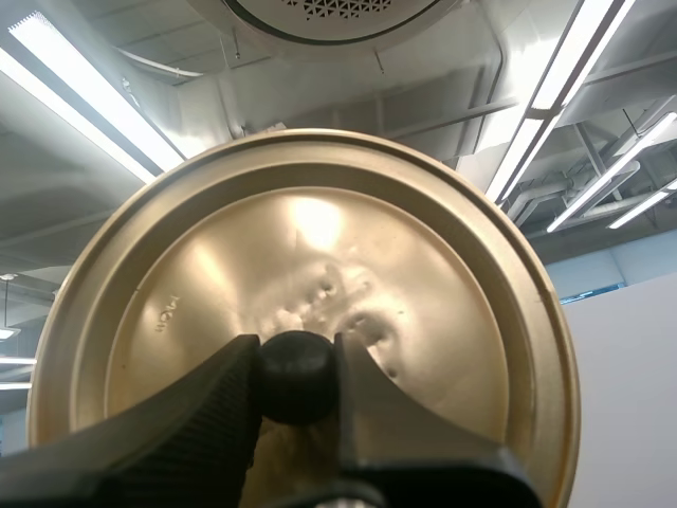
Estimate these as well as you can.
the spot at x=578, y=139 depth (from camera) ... 4.4 metres
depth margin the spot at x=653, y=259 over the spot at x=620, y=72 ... 3.4 metres
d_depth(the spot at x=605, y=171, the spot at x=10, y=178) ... 2.1 metres
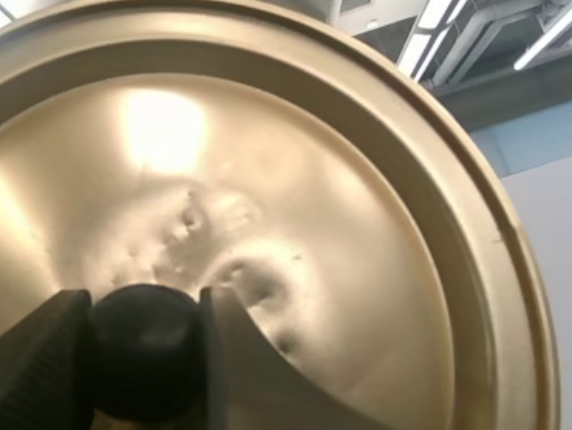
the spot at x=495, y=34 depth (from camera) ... 5.3 metres
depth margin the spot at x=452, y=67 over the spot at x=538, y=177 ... 5.2 metres
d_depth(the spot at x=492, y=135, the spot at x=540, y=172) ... 5.5 metres
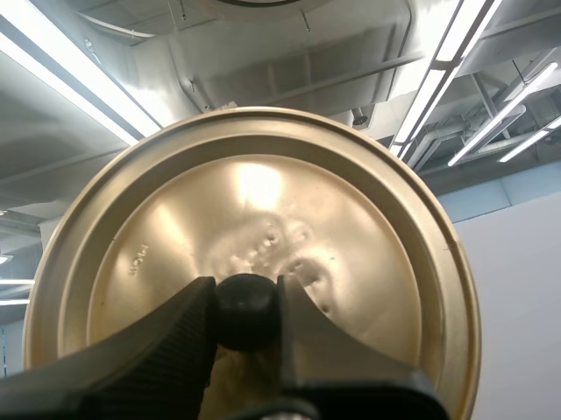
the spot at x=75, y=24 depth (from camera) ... 1.8 metres
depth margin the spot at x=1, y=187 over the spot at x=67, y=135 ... 0.4 metres
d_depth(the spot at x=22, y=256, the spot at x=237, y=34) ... 3.0 metres
